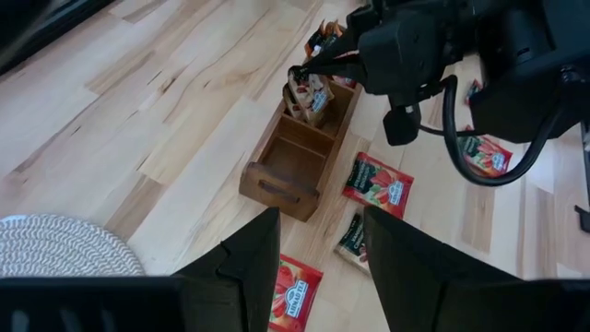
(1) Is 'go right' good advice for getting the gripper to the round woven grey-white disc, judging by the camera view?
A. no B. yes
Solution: A
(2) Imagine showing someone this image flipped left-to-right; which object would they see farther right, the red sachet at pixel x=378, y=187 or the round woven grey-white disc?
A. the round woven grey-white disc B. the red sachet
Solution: A
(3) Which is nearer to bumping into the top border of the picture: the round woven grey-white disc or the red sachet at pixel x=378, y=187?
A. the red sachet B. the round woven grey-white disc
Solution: A
